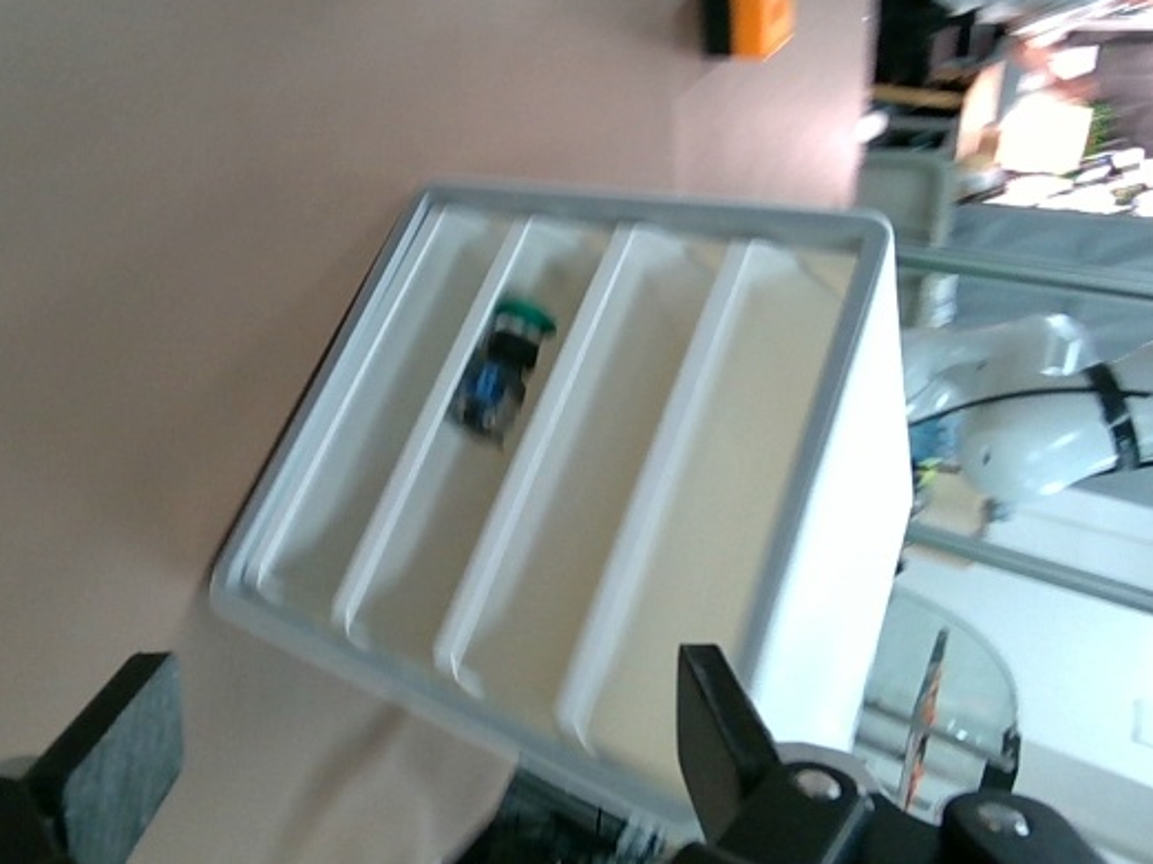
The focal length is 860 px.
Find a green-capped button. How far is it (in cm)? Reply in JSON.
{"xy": [500, 367], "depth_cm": 47.3}
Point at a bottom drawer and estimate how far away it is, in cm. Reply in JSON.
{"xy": [378, 447], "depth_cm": 48.4}
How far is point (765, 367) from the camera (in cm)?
41.0
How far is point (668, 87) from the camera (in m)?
0.82
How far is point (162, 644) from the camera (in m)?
0.46
